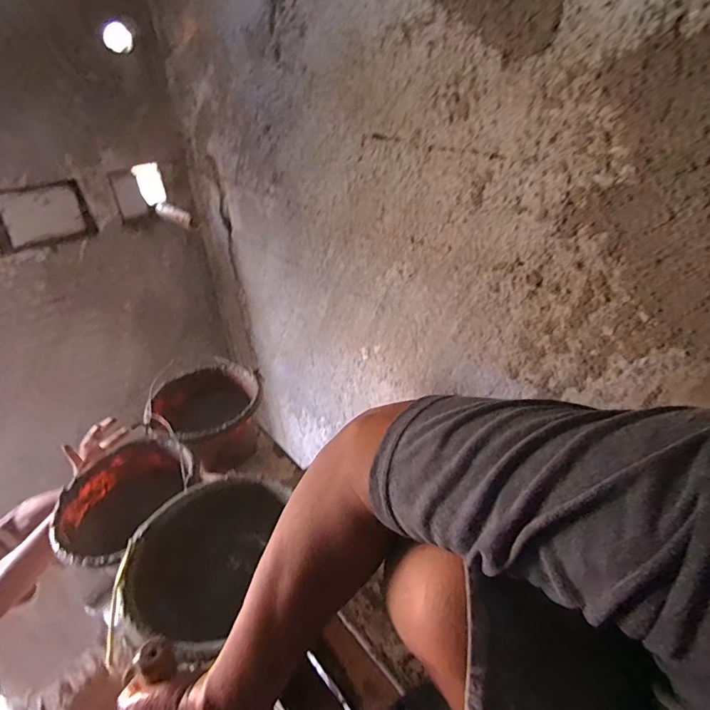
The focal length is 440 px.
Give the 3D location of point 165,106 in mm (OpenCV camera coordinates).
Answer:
(-744, -977, 1729)

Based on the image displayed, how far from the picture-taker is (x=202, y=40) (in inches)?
53.91

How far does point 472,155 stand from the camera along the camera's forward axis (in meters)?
0.815

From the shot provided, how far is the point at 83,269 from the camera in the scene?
179.4cm

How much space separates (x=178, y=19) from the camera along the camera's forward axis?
1414mm

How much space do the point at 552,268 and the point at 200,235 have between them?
1605 mm

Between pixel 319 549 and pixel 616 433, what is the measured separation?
8.18 inches

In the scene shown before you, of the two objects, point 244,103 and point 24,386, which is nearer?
point 244,103

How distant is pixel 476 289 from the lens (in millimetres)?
921

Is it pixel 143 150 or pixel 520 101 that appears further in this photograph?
pixel 143 150

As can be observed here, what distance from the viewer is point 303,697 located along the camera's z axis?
0.634 meters

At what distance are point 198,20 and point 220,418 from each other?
4.001ft

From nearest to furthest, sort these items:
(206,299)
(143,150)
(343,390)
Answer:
(343,390) < (143,150) < (206,299)

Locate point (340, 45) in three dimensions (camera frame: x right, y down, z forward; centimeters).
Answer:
(-3.2, -67.4, 95.6)

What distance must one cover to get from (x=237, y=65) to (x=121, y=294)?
1.088 m

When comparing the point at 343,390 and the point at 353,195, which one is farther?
the point at 343,390

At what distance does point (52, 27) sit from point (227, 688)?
194.1 centimetres

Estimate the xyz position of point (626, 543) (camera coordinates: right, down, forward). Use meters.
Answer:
(0.108, 0.075, 0.175)

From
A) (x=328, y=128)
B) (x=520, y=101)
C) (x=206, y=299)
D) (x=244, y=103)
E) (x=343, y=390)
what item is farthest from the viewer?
(x=206, y=299)

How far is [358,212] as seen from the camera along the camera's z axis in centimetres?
112.0

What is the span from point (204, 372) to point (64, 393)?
127.0 centimetres

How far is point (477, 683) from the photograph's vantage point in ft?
0.814

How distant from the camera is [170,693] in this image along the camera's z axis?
37.2 cm
